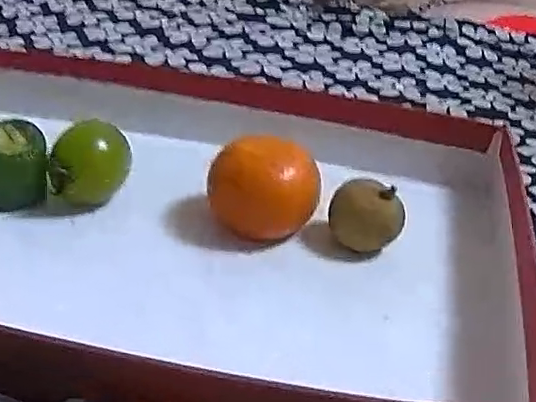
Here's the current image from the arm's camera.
Pushing the small orange at (260, 176) in a straight line until it touches the yellow-brown round fruit at (366, 208): which way does the small orange at (260, 176) travel in the camera's view, right or left? Right.
If this photo were mirrored by mistake, on which side of the yellow-brown round fruit at (366, 208) would the small orange at (260, 176) appear, right or left? Right.
